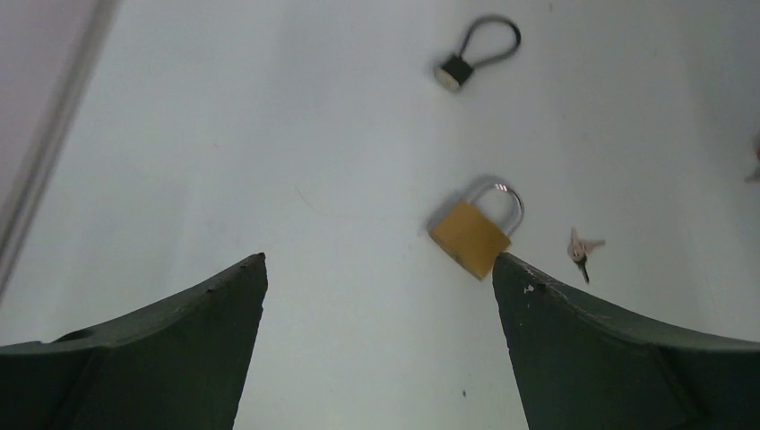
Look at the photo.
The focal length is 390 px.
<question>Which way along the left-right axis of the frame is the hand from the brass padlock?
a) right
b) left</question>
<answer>b</answer>
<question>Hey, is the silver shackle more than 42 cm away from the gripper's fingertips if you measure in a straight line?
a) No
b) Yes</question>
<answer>a</answer>
